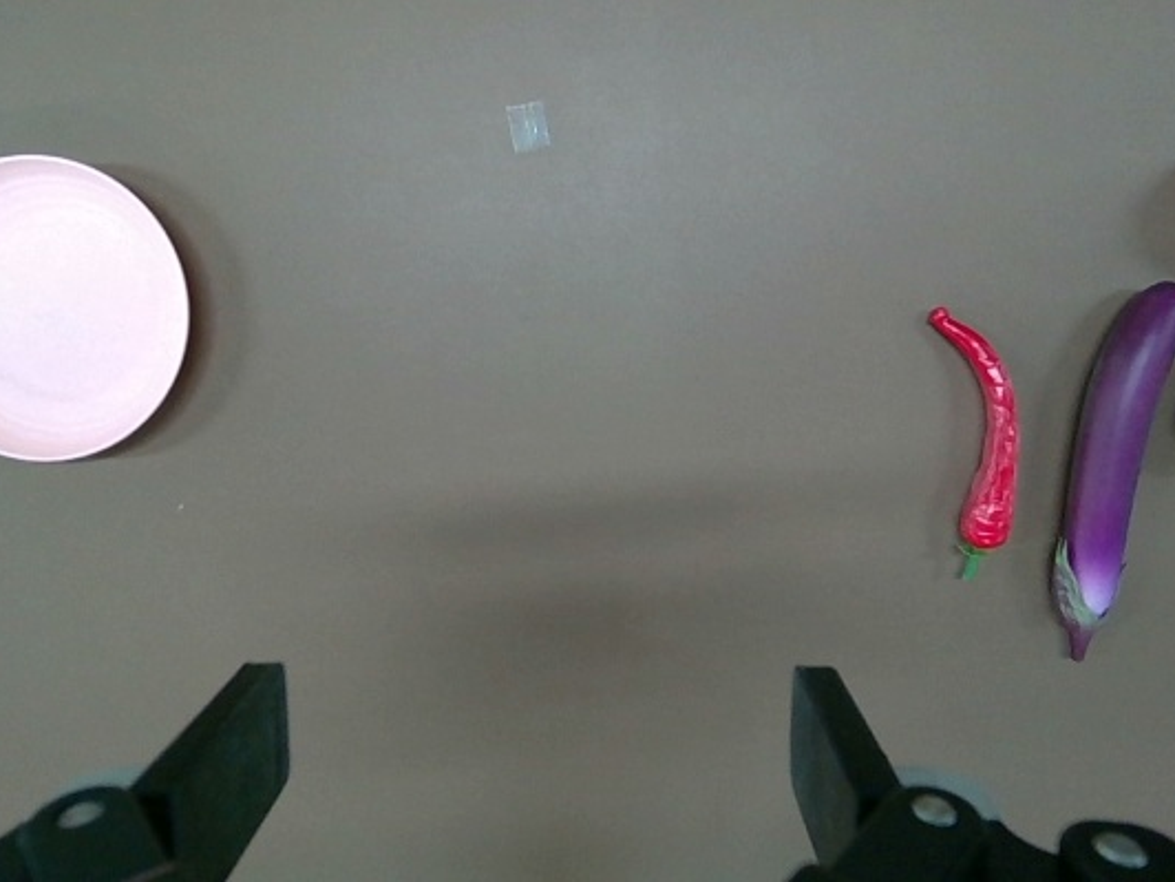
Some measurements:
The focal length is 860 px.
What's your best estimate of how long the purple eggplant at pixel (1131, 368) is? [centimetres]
~22.5 centimetres

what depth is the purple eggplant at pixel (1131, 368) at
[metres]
~0.522 metres

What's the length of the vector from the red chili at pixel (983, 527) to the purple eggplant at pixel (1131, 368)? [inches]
~5.2 inches

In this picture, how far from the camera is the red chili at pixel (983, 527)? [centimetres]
~54.4 centimetres

